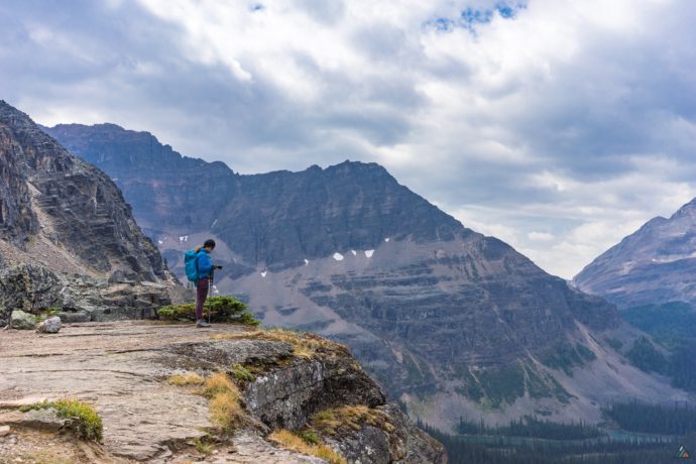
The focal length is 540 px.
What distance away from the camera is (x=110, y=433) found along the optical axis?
10164 millimetres

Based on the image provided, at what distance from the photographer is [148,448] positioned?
987 centimetres

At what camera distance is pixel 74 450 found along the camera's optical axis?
8812mm

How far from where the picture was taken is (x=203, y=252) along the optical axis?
79.9 ft

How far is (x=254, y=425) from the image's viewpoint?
12445mm

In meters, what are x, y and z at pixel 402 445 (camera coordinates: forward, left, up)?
(19.45, -1.98, -7.69)

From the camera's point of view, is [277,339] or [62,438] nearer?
[62,438]

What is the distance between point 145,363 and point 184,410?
4.07m

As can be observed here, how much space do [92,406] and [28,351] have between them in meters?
9.07

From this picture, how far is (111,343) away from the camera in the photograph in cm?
2020

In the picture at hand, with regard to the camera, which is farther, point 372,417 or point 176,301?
point 176,301

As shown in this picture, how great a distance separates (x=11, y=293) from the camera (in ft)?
102

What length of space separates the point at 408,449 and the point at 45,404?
13539mm

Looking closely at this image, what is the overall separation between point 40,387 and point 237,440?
16.7 feet

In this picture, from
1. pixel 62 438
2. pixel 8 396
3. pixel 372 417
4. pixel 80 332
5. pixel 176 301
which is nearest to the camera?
pixel 62 438

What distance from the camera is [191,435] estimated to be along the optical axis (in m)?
10.6

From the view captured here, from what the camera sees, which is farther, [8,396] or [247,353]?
[247,353]

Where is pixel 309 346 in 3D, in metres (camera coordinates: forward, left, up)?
(21.08, 1.52, -4.47)

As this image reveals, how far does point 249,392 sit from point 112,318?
23096 millimetres

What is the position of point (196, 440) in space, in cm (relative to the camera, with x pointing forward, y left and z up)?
(1053, 296, -407)

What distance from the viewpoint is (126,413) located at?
1138 centimetres

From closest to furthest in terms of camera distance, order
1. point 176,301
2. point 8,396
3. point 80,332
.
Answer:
1. point 8,396
2. point 80,332
3. point 176,301

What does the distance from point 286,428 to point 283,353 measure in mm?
2849
